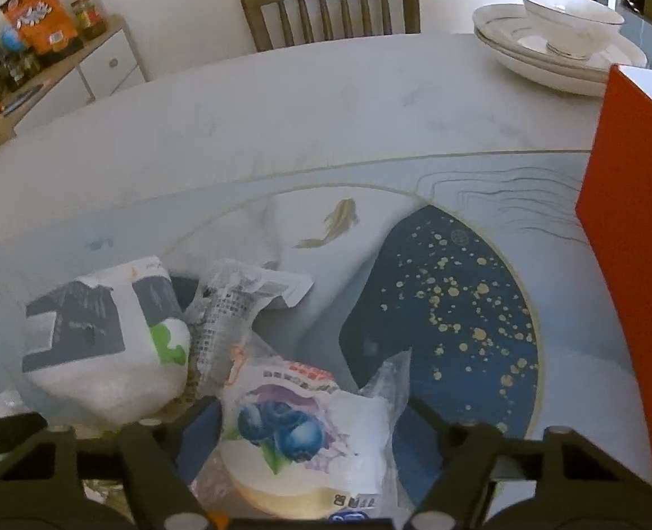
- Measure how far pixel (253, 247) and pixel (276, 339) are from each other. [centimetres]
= 7.3
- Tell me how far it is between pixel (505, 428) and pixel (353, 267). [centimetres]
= 12.3
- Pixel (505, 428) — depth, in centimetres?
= 16.7
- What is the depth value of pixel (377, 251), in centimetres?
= 24.9
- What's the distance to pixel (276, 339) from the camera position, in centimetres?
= 22.0
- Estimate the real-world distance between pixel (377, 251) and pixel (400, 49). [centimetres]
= 33.1
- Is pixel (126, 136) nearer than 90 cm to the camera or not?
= yes
